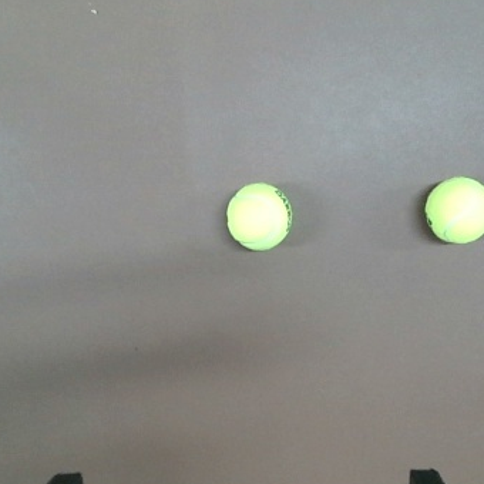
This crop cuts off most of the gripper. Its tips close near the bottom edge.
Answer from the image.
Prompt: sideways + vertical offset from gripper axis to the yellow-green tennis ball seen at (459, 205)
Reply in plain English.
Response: Move the gripper 187 millimetres right and 88 millimetres up.

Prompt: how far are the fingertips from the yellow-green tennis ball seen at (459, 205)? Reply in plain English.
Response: 442 millimetres.

